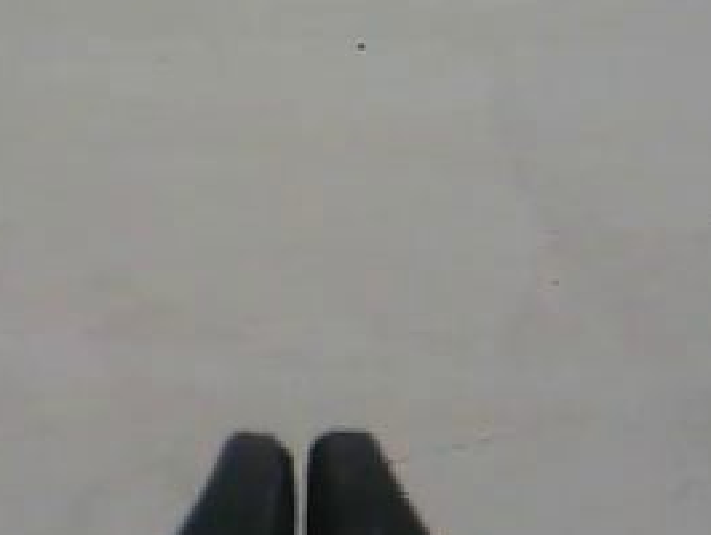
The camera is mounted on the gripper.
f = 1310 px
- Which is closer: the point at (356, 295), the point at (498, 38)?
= point at (356, 295)
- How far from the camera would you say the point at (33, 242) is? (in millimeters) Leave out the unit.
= 416
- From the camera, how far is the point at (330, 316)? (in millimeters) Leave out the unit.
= 401
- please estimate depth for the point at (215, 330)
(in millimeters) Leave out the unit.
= 392
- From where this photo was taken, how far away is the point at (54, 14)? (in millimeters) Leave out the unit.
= 530
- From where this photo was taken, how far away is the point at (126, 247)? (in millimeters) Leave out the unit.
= 418
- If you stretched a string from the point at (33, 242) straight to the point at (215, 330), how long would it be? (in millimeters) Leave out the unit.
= 70
